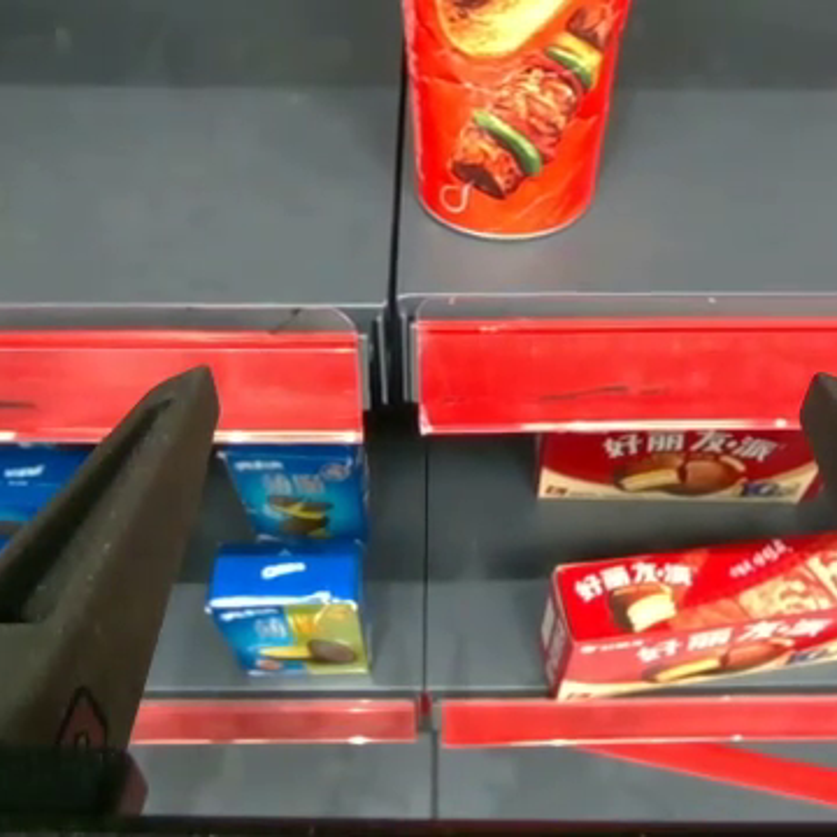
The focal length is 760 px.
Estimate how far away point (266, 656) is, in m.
0.494
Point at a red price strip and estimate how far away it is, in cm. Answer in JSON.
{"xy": [770, 370], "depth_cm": 24.7}
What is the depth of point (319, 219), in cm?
26.9
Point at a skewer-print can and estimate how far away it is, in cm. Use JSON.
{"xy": [512, 105], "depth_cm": 22.2}
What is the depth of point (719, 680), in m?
0.527
